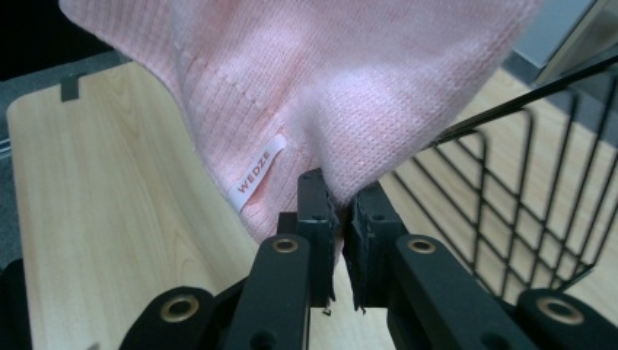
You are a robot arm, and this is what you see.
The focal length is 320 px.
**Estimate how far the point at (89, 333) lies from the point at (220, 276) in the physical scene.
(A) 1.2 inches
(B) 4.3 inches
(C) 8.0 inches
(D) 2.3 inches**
(B) 4.3 inches

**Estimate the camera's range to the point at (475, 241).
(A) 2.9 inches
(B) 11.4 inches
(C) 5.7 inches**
(B) 11.4 inches

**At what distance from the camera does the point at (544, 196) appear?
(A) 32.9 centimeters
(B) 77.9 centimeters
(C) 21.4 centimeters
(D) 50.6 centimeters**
(A) 32.9 centimeters

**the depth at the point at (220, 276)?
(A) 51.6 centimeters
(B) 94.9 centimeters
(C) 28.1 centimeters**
(C) 28.1 centimeters

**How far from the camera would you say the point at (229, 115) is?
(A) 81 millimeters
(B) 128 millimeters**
(B) 128 millimeters

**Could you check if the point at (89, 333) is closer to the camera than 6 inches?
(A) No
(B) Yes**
(A) No

